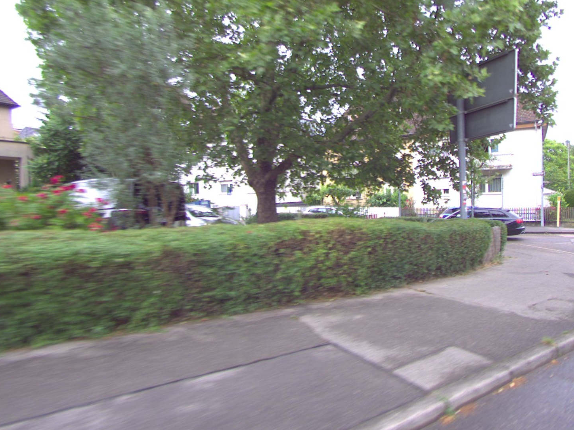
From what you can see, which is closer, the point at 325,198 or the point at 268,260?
the point at 268,260

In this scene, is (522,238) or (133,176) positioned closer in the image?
(133,176)

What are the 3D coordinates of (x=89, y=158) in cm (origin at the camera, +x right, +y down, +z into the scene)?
(-305, -85, 632)

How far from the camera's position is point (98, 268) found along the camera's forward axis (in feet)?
13.2

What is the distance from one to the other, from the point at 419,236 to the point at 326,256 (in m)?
2.00

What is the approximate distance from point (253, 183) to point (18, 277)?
28.1ft

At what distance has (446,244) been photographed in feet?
23.3

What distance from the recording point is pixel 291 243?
5.30 meters

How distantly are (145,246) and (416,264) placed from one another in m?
4.72

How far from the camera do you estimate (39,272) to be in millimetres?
3769

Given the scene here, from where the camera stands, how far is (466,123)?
30.7 ft

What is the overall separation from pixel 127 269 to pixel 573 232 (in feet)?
77.3

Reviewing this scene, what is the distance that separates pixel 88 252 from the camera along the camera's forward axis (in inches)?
156

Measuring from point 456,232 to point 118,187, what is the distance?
6103 mm

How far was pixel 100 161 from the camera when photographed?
6233 millimetres

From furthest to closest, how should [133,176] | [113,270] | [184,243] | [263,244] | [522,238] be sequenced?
1. [522,238]
2. [133,176]
3. [263,244]
4. [184,243]
5. [113,270]

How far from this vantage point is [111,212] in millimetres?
6637

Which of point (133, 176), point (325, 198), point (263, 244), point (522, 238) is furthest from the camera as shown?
point (325, 198)

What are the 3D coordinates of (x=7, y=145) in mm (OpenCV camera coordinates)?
(-15207, -3689, 22536)

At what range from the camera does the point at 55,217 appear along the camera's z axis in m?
5.63

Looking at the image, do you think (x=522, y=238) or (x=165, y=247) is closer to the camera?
(x=165, y=247)

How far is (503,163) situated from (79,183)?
2729cm

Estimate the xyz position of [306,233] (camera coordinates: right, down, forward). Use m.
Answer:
(0.28, 0.25, 5.33)
